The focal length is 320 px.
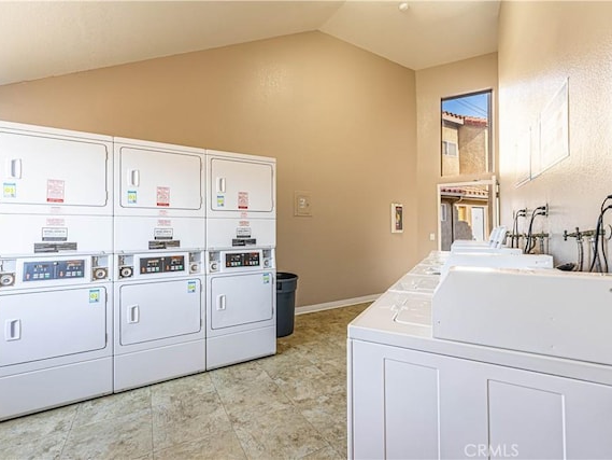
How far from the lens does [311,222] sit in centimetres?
488

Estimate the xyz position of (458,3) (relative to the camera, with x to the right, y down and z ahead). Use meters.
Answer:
(2.17, -3.21, 4.59)

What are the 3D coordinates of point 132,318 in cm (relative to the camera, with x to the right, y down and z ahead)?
(-138, 70, 256)

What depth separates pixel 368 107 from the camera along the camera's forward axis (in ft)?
18.6

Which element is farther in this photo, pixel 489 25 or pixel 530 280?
pixel 489 25

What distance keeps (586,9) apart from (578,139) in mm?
604

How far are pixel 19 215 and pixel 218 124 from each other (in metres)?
2.40

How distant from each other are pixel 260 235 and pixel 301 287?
1.78 metres

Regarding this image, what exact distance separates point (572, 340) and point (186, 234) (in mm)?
2625

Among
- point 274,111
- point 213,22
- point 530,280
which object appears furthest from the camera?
point 274,111

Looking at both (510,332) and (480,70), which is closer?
(510,332)

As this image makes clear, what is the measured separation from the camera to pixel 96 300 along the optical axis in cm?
241

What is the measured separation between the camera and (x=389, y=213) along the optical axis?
5.97m

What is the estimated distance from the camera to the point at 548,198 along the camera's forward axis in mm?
2355

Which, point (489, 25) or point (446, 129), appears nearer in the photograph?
point (489, 25)

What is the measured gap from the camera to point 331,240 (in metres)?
5.12

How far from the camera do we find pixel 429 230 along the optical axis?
20.7ft

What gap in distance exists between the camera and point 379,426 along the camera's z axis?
113cm

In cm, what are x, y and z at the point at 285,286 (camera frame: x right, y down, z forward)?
(-23, 64, 368)

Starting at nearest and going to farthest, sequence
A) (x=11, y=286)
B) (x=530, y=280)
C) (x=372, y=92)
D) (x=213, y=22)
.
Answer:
(x=530, y=280), (x=11, y=286), (x=213, y=22), (x=372, y=92)

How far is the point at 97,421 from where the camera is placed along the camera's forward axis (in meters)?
2.13

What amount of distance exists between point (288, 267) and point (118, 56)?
10.2 ft

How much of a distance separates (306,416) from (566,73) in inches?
104
